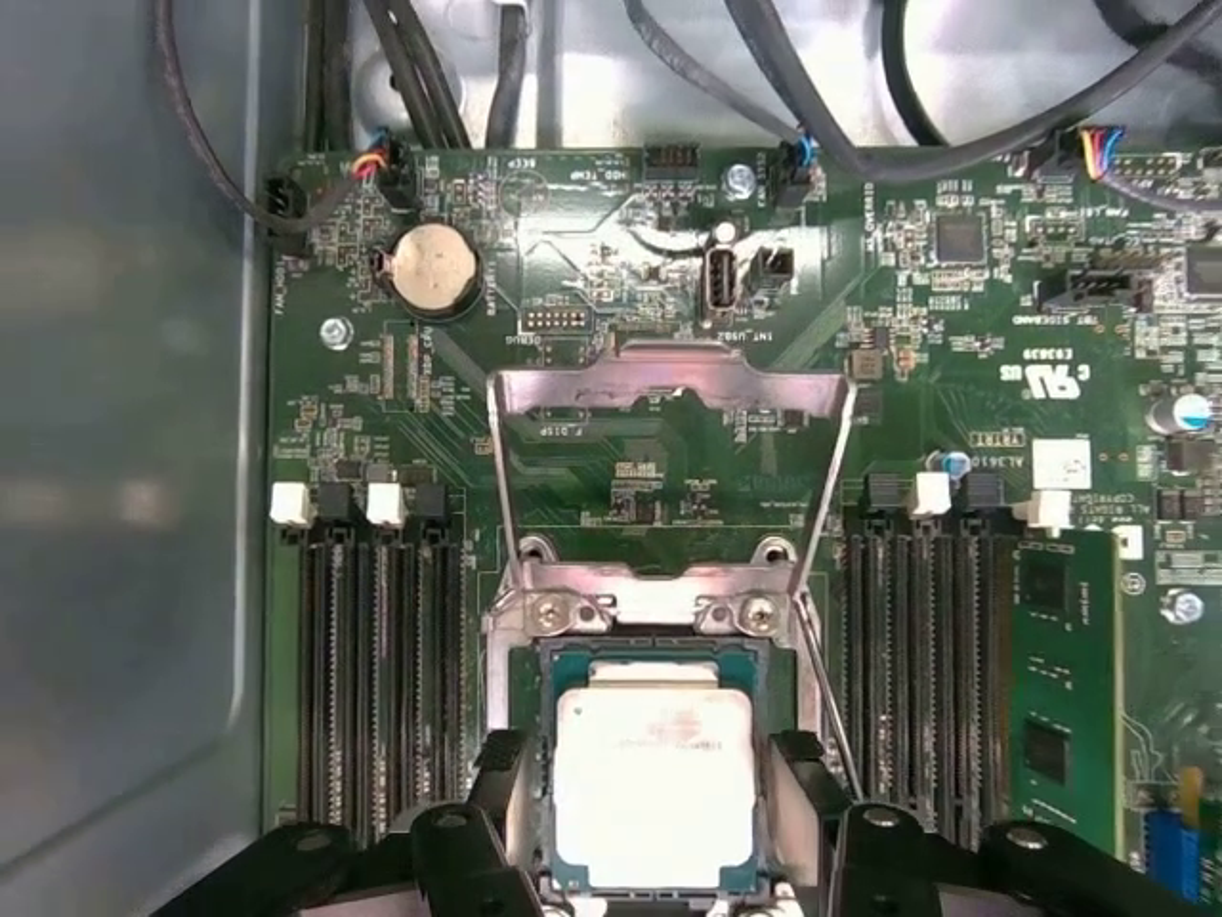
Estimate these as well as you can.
**Question:** How wide does the hand have to open to take the chip at pixel (957, 230) (centimetres)? Return JSON.
**Answer:** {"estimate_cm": 1.1}

